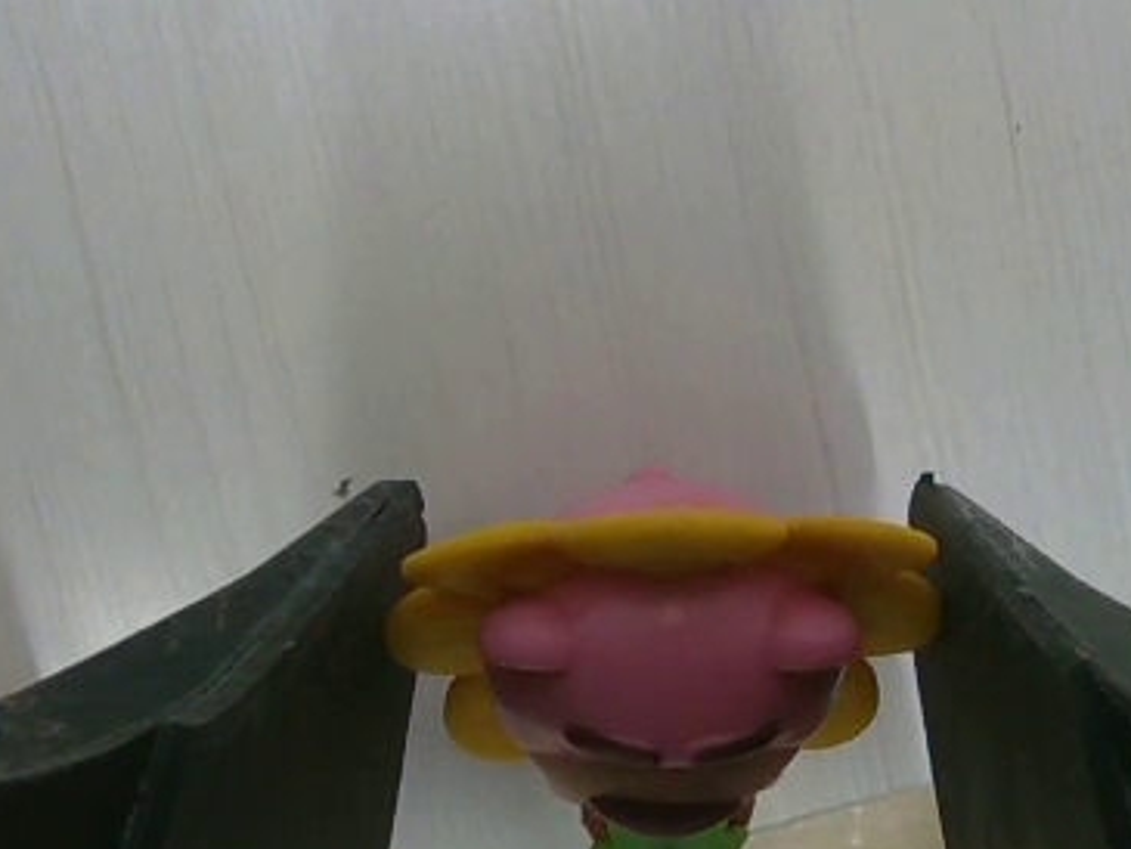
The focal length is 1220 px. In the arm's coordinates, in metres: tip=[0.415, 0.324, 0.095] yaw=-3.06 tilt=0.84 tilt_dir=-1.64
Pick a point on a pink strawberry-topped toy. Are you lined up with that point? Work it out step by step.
Pink strawberry-topped toy: pixel (658, 639)
Spot straight below the gripper: (667, 509)
Error right in the image ≈ -0.006 m
Error up in the image ≈ -0.005 m
Image right, in the arm's axes = (cos(yaw), sin(yaw)) = (cos(-3.06), sin(-3.06)) = (-0.997, -0.082)
Image up, in the arm's axes = (-sin(yaw), cos(yaw)) = (0.082, -0.997)
Move = error right × image right + error up × image up = -0.006 × (-0.997, -0.082) + (-0.005) × (0.082, -0.997) = (0.006, 0.005) m
Goal = tip + move = (0.415, 0.324) + (0.006, 0.005) = (0.421, 0.329) m
Distance to move = √(0.006² + 0.005²) = 0.008 m
Lined up (within 0.02 m)? 0.008 < 0.02, so yes
